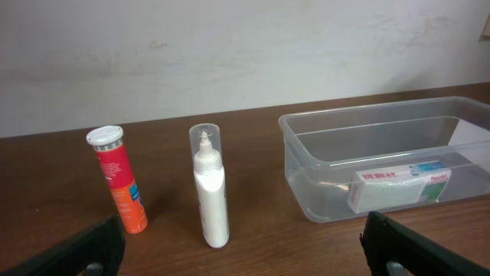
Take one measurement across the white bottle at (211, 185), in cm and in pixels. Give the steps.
Real size ≈ 2.7 cm
Edge pixels: (196, 187), (224, 184)
Size in pixels = √((224 − 196)² + (187 − 184)²) = 28 px
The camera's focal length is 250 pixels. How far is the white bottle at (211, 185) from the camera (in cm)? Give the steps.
Distance from the camera = focal length × real size ÷ size in pixels = 250 × 2.7 ÷ 28 = 24.1 cm
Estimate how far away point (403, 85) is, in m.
0.723
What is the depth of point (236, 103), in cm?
63.8
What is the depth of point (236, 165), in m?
0.436
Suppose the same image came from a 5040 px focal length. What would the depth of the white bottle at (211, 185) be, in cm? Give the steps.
Distance from the camera = focal length × real size ÷ size in pixels = 5040 × 2.7 ÷ 28 = 486.0 cm
